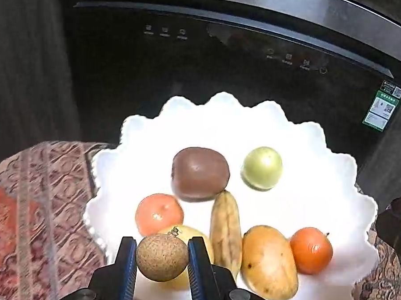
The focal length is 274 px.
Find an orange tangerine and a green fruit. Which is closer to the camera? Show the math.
Orange tangerine: at (159, 214), depth ≈ 24.3 cm
Green fruit: at (262, 168), depth ≈ 28.4 cm
Compare the depths: 24.3 < 28.4
Answer: orange tangerine
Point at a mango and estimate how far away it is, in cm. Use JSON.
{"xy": [270, 261], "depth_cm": 21.5}
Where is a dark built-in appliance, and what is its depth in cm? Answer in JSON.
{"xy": [232, 70], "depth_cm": 38.9}
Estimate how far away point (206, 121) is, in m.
0.324
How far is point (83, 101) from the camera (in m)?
0.553
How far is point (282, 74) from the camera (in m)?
0.359
